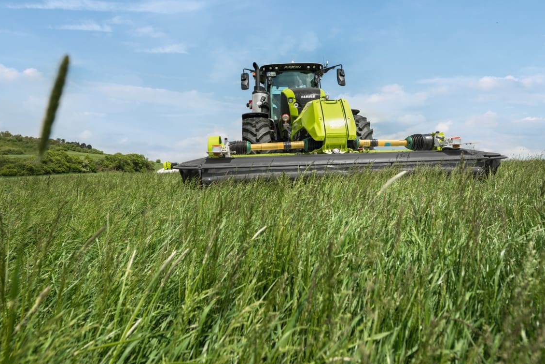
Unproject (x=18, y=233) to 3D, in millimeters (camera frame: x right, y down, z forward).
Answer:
(-1528, 307, 2317)

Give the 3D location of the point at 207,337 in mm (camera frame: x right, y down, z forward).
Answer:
(-196, 470, 1176)

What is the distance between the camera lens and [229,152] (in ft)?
19.1

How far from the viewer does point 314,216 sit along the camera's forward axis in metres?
1.92

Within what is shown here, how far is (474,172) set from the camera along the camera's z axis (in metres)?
5.37

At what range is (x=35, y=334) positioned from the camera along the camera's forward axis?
0.89 meters

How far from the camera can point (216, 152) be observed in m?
5.69

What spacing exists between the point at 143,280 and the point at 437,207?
1.72 meters

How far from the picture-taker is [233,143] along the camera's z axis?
6.83m

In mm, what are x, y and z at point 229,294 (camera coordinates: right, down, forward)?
(-131, 341, 1177)

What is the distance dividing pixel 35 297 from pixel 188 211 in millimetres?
1158

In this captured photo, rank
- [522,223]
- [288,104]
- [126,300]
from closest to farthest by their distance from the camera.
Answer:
[126,300], [522,223], [288,104]

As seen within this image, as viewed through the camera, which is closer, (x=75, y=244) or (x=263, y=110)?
(x=75, y=244)

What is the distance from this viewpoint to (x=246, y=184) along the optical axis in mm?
3528

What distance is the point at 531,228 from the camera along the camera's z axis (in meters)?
1.99

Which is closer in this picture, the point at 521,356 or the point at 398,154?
the point at 521,356

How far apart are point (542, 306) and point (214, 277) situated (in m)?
0.95

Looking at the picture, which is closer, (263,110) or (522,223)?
(522,223)

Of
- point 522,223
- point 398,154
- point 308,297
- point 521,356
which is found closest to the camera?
point 521,356

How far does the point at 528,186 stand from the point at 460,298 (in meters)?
3.02

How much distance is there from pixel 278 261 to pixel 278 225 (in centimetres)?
18

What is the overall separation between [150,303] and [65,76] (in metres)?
1.06

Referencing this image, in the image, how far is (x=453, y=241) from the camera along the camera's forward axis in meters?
1.55
